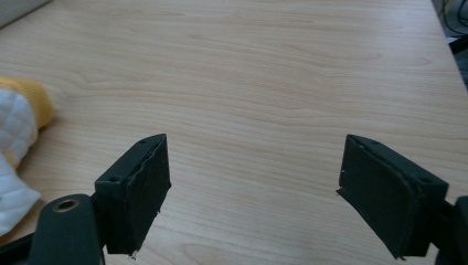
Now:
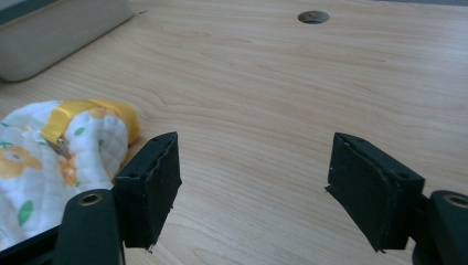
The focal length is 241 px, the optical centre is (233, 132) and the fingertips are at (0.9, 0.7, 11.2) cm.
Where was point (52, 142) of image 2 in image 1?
out of view
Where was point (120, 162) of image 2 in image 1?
[29, 144]
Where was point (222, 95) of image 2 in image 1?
[151, 67]
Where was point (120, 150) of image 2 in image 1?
[25, 129]
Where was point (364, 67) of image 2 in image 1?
[294, 29]
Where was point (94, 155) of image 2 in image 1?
out of view
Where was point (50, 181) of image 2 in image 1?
out of view
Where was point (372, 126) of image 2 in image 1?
[299, 80]
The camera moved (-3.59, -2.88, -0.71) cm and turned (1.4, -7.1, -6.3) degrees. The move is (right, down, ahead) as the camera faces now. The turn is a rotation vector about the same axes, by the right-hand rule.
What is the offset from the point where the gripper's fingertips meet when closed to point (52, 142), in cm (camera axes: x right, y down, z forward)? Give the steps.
Match in image 1: out of view, so can't triangulate
Estimated depth ≈ 17.4 cm
Right of the camera ≈ -13.2 cm
Down from the camera ≈ 0.8 cm
From the fingertips = (right, down, depth) - fingertips = (-13.2, 0.8, 17.4) - (0.9, 0.7, 11.2) = (-14.1, 0.1, 6.2) cm
Between the fingers? no
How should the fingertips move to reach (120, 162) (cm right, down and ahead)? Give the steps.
Match in image 1: (29, 144)
Lens distortion: small
Corrected for the turn = (29, 144) rotated by (-1.4, 7.1, 6.3) degrees = (75, 130)
Parallax in x = 75 - 120 = -45 px
Pixels from centre = 75 - 233 = -158 px
Depth = (focal length * move right - pixels from centre * move ahead) / parallax = (241 * (-3.59) - (-158) * (-0.71)) / (-45) = (-865.19 - 112.18) / (-45) = -977.37 / (-45) = 21.7 cm
Right of the camera = (x - centre x) * depth / focal length = (120 - 233) * 21.7 / 241 = -10.2 cm
Down from the camera = (y - centre y) * depth / focal length = (162 - 132) * 21.7 / 241 = 2.7 cm
From the fingertips = (right, down, depth) - fingertips = (-10.2, 2.7, 21.7) - (0.9, 0.7, 11.2) = (-11.1, 2.0, 10.5) cm
Between the fingers? no
